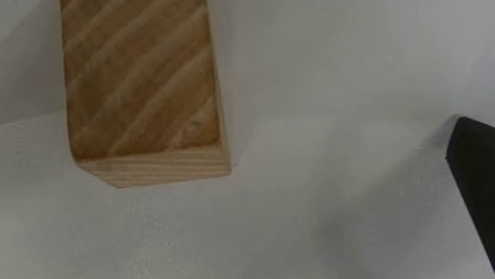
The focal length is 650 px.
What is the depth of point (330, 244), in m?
0.146
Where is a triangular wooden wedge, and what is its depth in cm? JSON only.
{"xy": [143, 66], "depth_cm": 10.6}
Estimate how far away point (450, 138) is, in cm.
12.8
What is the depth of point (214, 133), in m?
0.105
